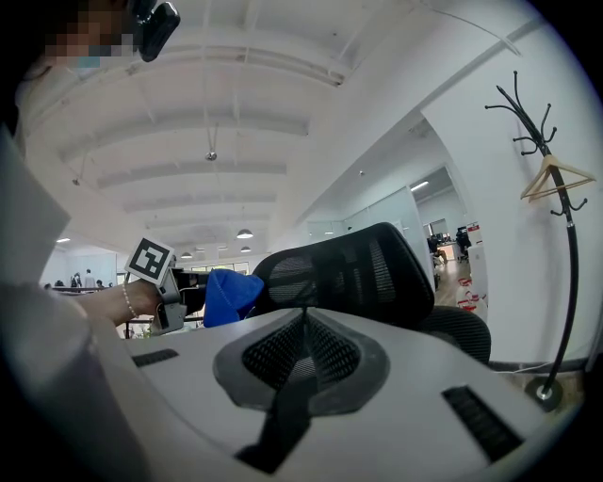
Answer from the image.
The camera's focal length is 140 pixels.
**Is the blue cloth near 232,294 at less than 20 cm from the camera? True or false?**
false

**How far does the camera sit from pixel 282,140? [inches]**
Roughly 106.4 in.

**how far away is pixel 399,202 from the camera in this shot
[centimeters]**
I'd say 287.9 cm.

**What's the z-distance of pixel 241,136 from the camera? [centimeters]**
Around 217.1 cm.

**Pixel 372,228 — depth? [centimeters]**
22.4 cm, roughly.

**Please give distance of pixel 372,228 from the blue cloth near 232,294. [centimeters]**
About 29.2 cm.

